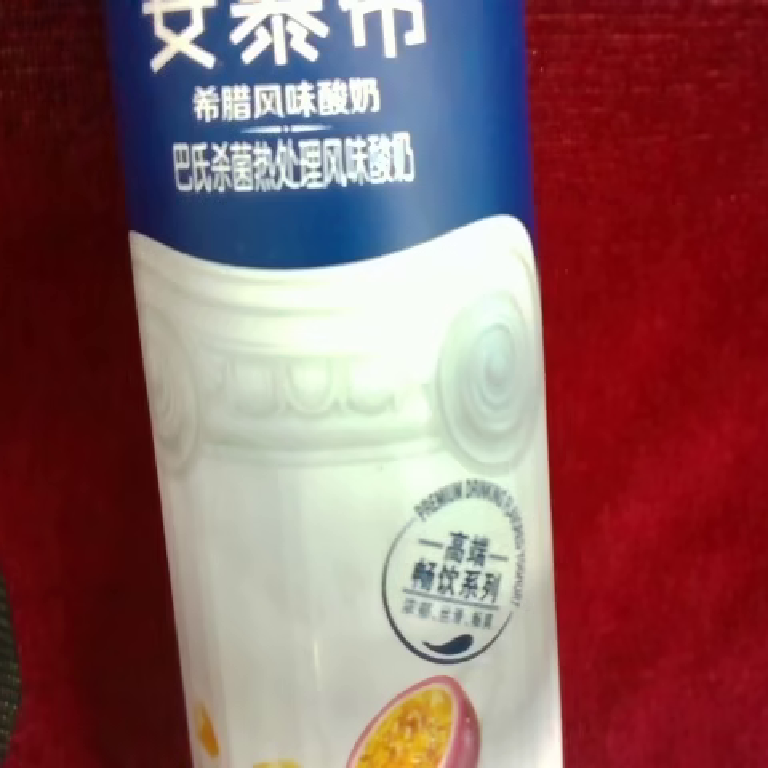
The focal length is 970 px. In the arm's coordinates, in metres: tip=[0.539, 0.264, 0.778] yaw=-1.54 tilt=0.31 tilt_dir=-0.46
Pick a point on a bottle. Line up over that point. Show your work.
Bottle: at (325, 152)
Going straight down, the gripper lands at: (415, 613)
Gap right in the image ≈ -0.010 m
Gap up in the image ≈ 0.053 m
Image right, in the arm's axes = (cos(yaw), sin(yaw)) = (cos(-1.54), sin(-1.54)) = (0.031, -1.000)
Image up, in the arm's axes = (-sin(yaw), cos(yaw)) = (1.000, 0.031)
Move = gap right · image right + gap up · image up = -0.010 · (0.031, -1.000) + 0.053 · (1.000, 0.031) = (0.053, 0.012) m
Goal = tip + move = (0.539, 0.264) + (0.053, 0.012) = (0.592, 0.276) m
Distance to move = √(0.053² + 0.012²) = 0.054 m
Already lined up (within 0.02 m)? 0.054 ≥ 0.02, so no
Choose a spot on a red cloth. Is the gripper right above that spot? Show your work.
Red cloth: at (712, 136)
Going straight down, the gripper lands at: (415, 613)
Gap right in the image ≈ 0.053 m
Gap up in the image ≈ 0.059 m
Image right, in the arm's axes = (cos(yaw), sin(yaw)) = (cos(-1.54), sin(-1.54)) = (0.031, -1.000)
Image up, in the arm's axes = (-sin(yaw), cos(yaw)) = (1.000, 0.031)
Move = gap right · image right + gap up · image up = 0.053 · (0.031, -1.000) + 0.059 · (1.000, 0.031) = (0.061, -0.051) m
Goal = tip + move = (0.539, 0.264) + (0.061, -0.051) = (0.600, 0.213) m
Distance to move = √(0.061² + (-0.051)²) = 0.080 m
Lined up (within 0.02 m)? 0.080 ≥ 0.02, so no
